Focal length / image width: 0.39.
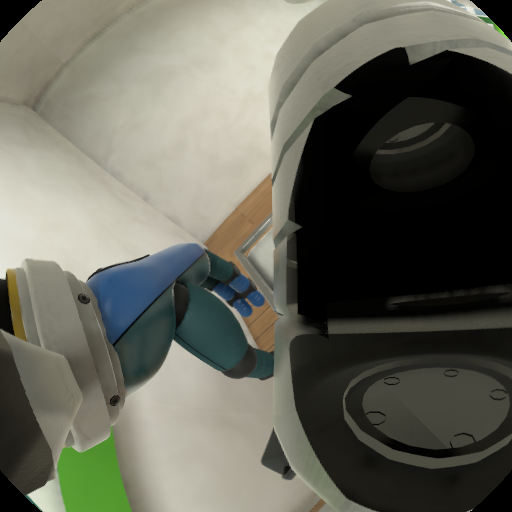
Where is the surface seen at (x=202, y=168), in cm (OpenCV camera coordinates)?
(-62.0, -101.5, 212.7)

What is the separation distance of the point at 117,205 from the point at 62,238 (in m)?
0.801

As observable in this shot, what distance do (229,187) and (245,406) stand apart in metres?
2.273

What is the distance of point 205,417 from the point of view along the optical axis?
52.0 cm

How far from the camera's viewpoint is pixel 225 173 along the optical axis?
227.2 centimetres

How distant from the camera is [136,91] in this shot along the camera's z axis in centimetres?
134.0

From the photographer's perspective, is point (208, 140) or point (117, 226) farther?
point (208, 140)

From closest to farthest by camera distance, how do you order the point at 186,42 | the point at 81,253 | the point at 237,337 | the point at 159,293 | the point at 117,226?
1. the point at 159,293
2. the point at 237,337
3. the point at 81,253
4. the point at 117,226
5. the point at 186,42

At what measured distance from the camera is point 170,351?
2.249ft

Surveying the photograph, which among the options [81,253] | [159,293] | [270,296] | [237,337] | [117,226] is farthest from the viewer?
[117,226]

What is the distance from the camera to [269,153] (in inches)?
92.84

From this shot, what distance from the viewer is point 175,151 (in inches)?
74.61

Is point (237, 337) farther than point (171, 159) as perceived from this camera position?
No

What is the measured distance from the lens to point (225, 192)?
2.396m

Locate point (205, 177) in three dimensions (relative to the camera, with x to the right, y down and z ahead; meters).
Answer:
(-0.595, -0.925, 2.197)

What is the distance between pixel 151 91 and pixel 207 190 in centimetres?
139.1

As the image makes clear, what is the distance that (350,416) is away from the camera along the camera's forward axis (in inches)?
0.91

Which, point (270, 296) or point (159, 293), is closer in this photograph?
point (159, 293)

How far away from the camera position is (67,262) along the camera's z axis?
53.5 cm

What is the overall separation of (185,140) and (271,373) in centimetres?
235.9

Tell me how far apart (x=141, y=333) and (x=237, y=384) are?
3.125 feet

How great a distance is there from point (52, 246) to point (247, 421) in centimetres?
105.2

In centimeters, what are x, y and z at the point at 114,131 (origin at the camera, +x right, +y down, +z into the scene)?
(-149.9, -131.9, 146.8)
